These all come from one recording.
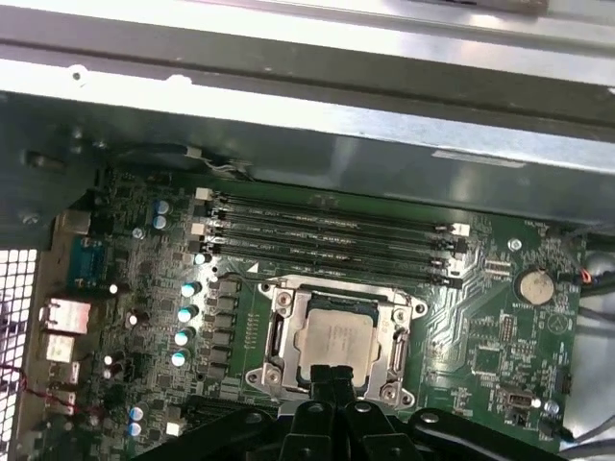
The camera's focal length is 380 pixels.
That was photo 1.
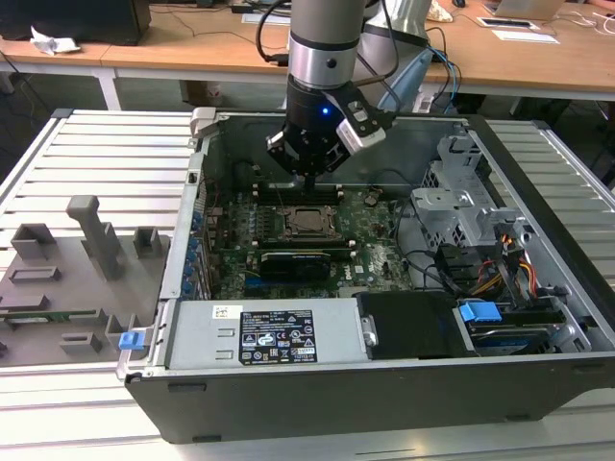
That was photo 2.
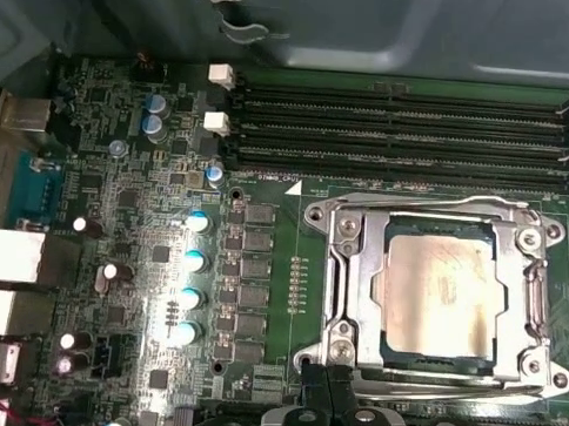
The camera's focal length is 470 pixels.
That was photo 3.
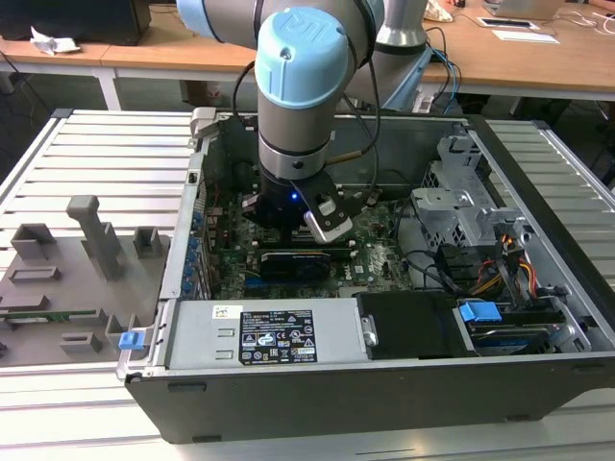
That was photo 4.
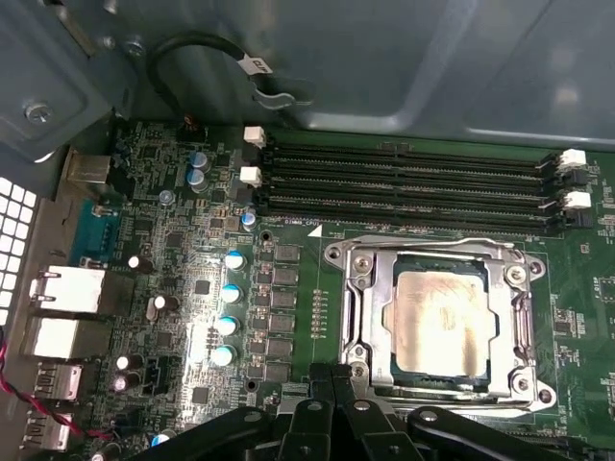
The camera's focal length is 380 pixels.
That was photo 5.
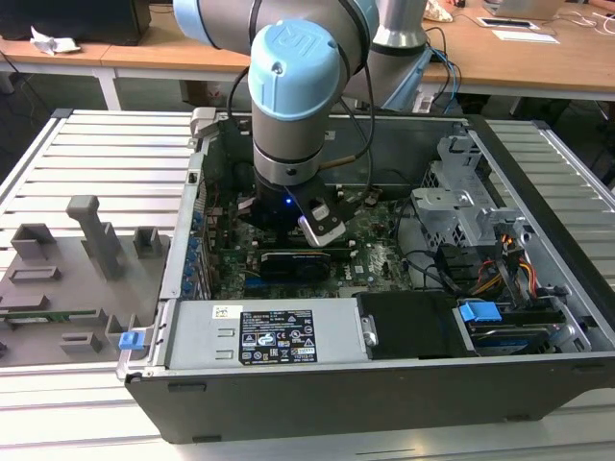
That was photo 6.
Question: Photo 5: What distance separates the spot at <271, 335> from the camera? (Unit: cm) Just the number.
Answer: 16.6

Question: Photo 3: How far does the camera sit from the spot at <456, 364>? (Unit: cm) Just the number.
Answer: 16.7

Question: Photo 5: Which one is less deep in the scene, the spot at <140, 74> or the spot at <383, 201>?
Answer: spot at <140, 74>

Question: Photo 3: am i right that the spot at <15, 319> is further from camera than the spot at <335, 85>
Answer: no

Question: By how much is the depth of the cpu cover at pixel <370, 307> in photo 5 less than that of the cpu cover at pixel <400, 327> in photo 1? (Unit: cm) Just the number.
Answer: 6.0

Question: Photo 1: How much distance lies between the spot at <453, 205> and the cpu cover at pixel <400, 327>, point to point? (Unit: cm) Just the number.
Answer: 7.8

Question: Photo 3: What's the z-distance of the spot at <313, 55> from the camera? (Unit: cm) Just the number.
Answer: 19.5

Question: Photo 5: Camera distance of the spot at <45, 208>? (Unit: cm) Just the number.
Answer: 14.7

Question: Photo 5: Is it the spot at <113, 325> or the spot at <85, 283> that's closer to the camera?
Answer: spot at <85, 283>

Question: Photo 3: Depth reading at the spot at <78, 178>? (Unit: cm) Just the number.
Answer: 18.8

